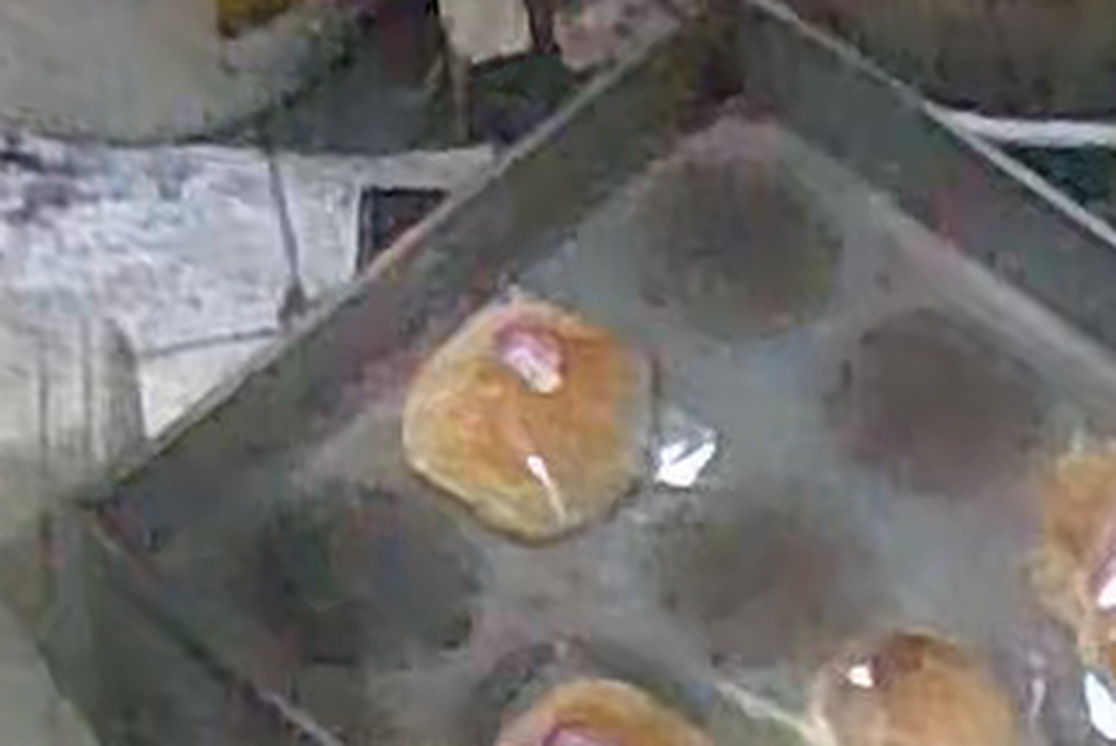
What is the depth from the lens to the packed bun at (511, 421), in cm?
104.6
